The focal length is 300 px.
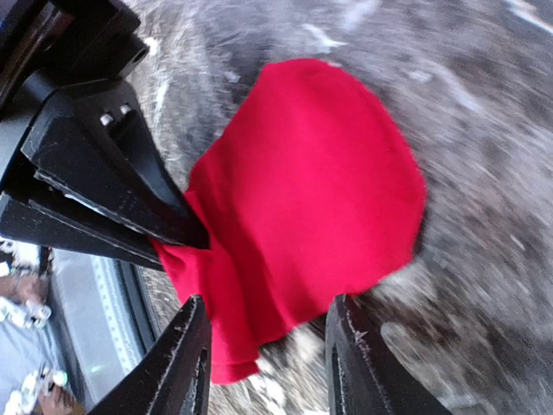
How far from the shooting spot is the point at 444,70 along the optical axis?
0.210 feet

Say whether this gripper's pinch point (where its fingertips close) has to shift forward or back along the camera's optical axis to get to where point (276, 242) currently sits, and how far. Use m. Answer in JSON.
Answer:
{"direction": "forward", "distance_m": 0.022}

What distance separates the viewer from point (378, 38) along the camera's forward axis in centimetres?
7.6

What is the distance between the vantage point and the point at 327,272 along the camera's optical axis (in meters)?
0.089

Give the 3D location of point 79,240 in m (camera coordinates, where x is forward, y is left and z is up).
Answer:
(0.083, 0.062, -0.011)

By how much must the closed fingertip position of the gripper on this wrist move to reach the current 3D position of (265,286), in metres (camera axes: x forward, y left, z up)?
(0.025, 0.002, 0.001)

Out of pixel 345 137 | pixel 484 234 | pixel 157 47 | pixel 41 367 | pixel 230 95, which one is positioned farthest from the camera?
pixel 41 367

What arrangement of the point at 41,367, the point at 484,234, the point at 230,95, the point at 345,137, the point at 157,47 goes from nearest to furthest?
the point at 484,234, the point at 345,137, the point at 230,95, the point at 157,47, the point at 41,367

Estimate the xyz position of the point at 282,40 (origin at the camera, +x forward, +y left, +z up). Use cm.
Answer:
(10.0, -0.6, 6.3)

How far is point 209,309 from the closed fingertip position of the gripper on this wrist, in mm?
27

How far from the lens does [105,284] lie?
0.249m

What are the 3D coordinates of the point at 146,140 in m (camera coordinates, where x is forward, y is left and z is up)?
(0.110, 0.049, 0.027)

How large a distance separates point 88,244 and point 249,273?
5.9 centimetres

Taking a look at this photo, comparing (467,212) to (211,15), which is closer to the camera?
(467,212)

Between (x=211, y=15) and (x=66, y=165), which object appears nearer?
(x=66, y=165)

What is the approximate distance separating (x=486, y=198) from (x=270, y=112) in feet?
0.244

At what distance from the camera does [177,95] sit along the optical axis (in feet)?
0.492

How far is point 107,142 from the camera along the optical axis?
0.075 meters

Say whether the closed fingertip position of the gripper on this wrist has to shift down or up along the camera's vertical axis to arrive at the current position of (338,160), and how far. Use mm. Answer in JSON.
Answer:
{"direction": "up", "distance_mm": 44}

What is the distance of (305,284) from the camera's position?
0.094 m

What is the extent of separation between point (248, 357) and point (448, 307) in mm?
71

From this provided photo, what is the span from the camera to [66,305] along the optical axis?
0.491 meters

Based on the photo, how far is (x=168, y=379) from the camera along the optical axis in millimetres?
47

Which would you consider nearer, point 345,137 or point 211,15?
point 345,137

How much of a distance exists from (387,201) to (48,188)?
10.1 cm

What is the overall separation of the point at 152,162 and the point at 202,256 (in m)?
0.042
